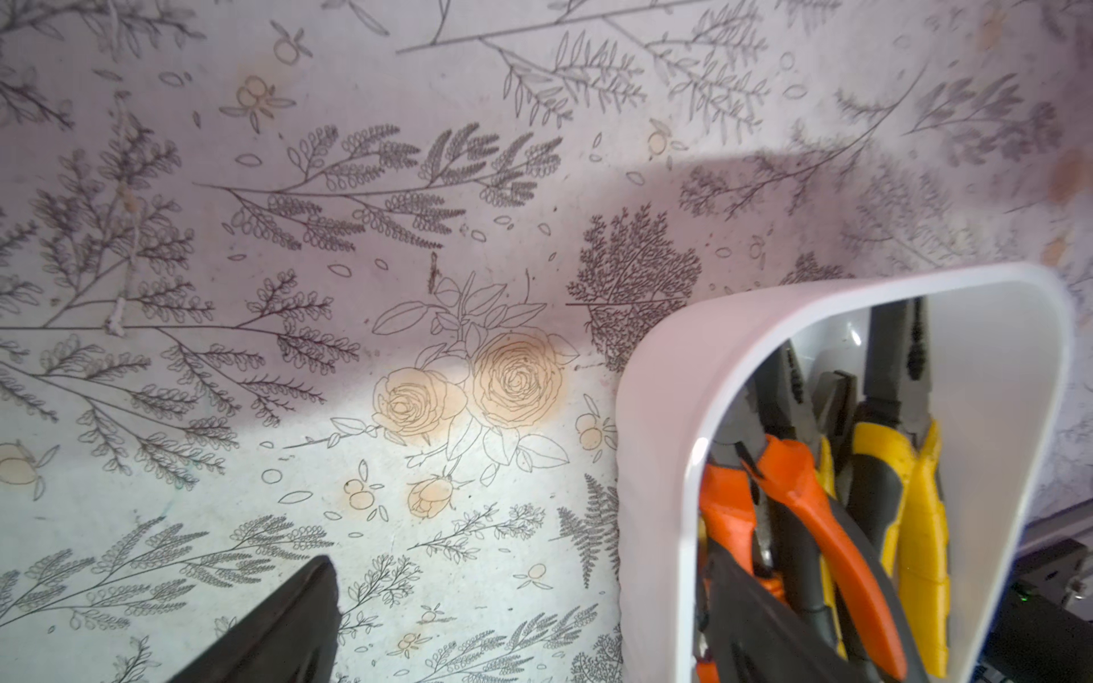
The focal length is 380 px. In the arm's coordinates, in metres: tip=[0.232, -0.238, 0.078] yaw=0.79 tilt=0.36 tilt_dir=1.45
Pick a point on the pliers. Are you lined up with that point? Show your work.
Pliers: pixel (894, 501)
Going straight down, the gripper lands at: (488, 444)
Gap right in the image ≈ 0.151 m
Gap up in the image ≈ -0.018 m
Image right, in the arm's axes = (cos(yaw), sin(yaw)) = (cos(0.79), sin(0.79)) = (0.704, 0.710)
Image up, in the arm's axes = (-sin(yaw), cos(yaw)) = (-0.710, 0.704)
Move = gap right × image right + gap up × image up = 0.151 × (0.704, 0.710) + (-0.018) × (-0.710, 0.704) = (0.119, 0.095) m
New position = tip + move = (0.232, -0.238) + (0.119, 0.095) = (0.351, -0.143) m
Distance to move = √(0.119² + 0.095²) = 0.152 m
Lined up (within 0.02 m)? 0.152 ≥ 0.02, so no
